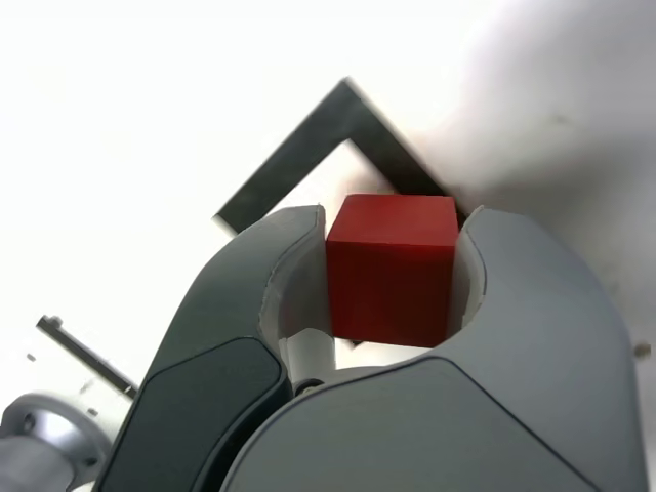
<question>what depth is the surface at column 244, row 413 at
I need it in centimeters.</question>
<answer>Roughly 6.2cm.</answer>
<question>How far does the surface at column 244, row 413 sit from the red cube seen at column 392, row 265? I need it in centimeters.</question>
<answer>roughly 6.4cm</answer>
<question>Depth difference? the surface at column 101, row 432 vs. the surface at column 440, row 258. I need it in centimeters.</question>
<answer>The gap is 23.5cm.</answer>
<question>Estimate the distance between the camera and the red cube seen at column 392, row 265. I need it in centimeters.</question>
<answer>It's about 11.4cm away.</answer>
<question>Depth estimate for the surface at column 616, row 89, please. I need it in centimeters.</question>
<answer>The surface at column 616, row 89 sits about 14.0cm away.</answer>
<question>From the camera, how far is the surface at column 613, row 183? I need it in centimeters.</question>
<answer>Roughly 15.4cm from the viewpoint.</answer>
